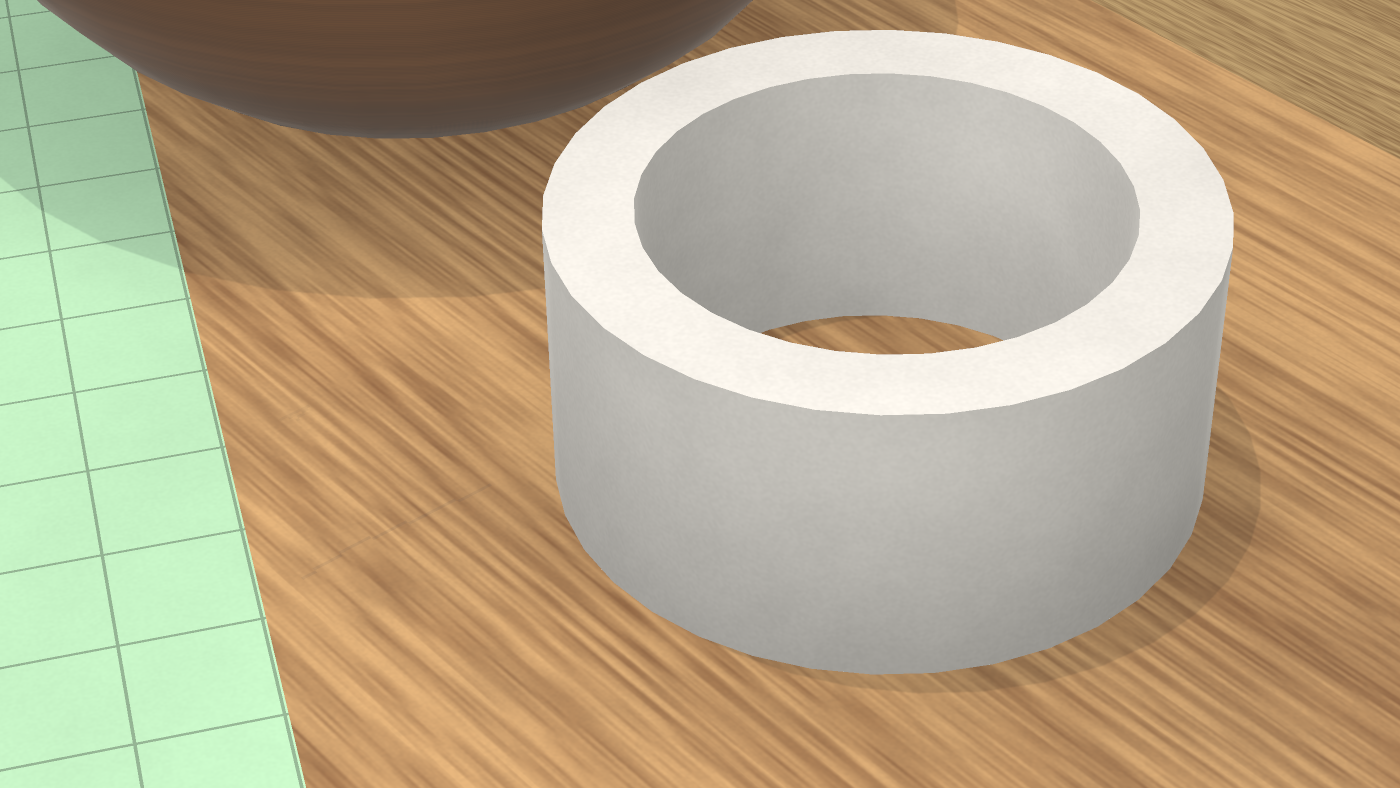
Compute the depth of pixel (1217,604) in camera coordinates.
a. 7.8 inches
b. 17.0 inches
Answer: b
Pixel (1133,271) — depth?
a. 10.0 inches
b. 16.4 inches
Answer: b
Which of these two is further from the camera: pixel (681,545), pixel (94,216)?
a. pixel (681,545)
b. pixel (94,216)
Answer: b
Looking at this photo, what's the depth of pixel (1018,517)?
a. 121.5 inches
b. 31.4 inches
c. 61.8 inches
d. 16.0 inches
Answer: d
